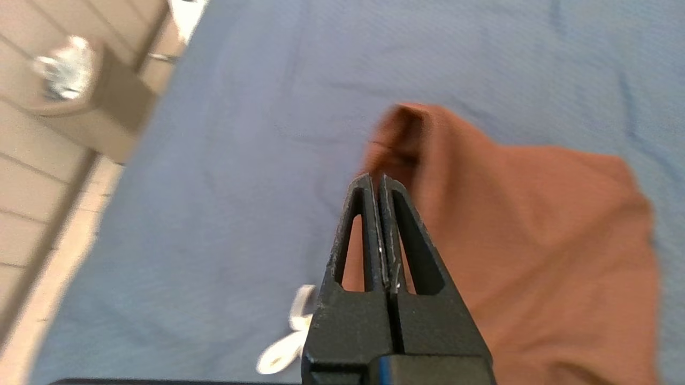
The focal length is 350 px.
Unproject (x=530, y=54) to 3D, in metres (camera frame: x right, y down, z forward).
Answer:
(0.180, -0.137, 0.332)

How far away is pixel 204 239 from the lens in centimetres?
28.8

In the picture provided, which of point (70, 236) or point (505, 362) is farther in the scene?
point (70, 236)

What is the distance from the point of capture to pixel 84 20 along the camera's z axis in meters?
0.832

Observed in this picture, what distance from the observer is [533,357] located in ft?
0.696

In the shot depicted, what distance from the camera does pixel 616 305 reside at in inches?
8.69

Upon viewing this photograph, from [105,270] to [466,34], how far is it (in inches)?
16.20

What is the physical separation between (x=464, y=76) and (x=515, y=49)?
0.060m

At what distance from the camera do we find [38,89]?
2.532 feet

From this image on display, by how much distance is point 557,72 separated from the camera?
12.67 inches

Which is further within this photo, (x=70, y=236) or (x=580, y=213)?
(x=70, y=236)

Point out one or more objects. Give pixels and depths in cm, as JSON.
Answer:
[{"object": "shorts", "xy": [534, 240], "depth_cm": 22.6}]

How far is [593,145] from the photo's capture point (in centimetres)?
29.3

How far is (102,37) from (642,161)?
113.4cm

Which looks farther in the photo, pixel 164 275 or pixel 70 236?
pixel 70 236

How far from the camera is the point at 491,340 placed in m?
0.216

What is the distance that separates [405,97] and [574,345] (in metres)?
0.234

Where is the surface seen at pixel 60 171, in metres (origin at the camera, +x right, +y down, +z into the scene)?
(-0.720, -0.058, 0.852)
